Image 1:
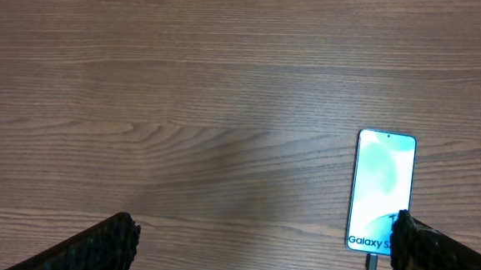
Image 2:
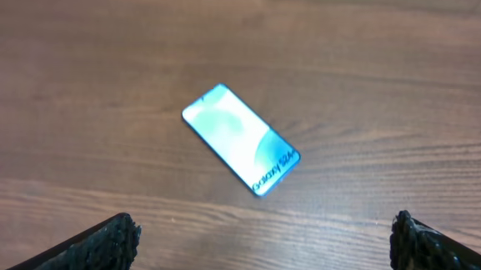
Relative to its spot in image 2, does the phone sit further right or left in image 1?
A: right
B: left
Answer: A
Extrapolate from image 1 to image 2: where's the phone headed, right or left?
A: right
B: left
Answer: B
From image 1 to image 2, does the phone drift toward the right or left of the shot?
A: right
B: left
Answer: B
